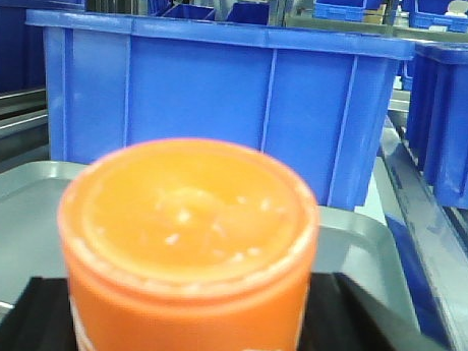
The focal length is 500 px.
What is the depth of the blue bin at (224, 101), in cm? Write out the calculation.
True size ≈ 32.4 cm
Opposite edges: (48, 75), (381, 125)
Apparent size = √((381 - 48)² + (125 - 75)²) = 337 px
Depth = focal length · true size / apparent size = 500 · 32.4 / 337 = 48.1 cm
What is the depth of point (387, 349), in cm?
8.0
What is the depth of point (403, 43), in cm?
39.5
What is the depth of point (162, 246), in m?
0.079
